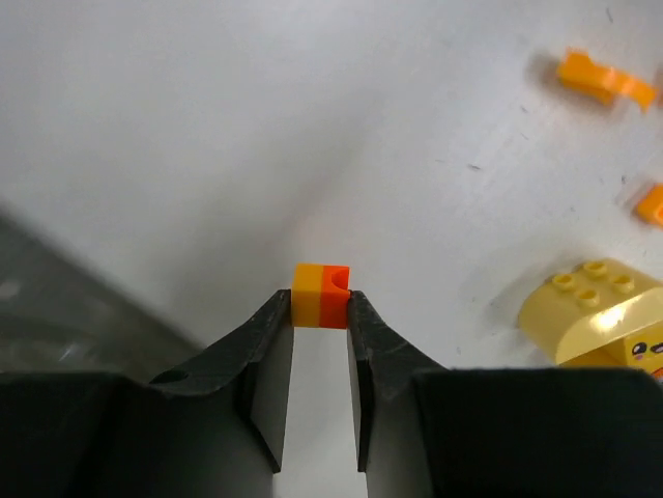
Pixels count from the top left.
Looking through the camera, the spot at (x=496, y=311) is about 20.1 cm away.
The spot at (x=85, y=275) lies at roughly 17.2 cm from the camera.
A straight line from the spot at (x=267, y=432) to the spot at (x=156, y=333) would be 11.2 cm long.
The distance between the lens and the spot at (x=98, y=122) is 15.1 cm.
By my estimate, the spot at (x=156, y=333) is 18.5 cm from the camera.
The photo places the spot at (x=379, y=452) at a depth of 5.8 cm.
